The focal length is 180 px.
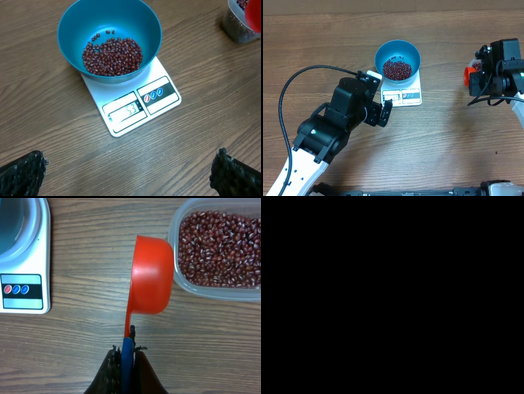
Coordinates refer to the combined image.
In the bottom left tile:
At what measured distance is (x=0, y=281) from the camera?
0.275 m

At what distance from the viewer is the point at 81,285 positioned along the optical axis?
0.285 m

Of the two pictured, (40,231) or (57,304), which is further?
(57,304)

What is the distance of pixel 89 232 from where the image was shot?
11.11 inches

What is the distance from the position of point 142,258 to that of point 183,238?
0.131 metres

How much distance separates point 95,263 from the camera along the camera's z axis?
0.282 metres

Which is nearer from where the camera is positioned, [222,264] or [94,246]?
[222,264]

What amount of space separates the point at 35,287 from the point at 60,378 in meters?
0.153

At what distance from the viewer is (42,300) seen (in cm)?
27.3

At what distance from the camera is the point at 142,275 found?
11.2 cm

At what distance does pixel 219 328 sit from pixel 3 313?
35.4cm

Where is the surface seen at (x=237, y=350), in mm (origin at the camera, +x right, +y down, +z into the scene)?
(163, 82, 265)

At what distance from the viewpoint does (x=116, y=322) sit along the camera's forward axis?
0.281 meters

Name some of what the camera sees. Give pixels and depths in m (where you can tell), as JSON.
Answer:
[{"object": "clear plastic tub", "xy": [236, 293]}, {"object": "wooden table", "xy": [220, 345], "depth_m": 0.267}]

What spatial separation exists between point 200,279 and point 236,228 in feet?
0.253

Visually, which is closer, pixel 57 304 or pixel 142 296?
pixel 142 296

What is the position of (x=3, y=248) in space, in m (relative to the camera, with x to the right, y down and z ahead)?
(-0.169, -0.063, 0.233)

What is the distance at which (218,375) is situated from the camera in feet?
0.879
